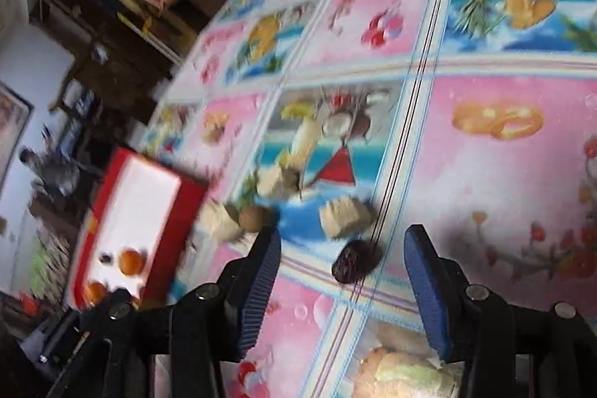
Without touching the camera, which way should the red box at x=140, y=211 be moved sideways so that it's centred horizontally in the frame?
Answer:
Right.
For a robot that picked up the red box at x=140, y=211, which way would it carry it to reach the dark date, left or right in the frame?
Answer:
Right.
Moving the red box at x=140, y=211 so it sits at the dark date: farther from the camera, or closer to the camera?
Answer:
Closer.
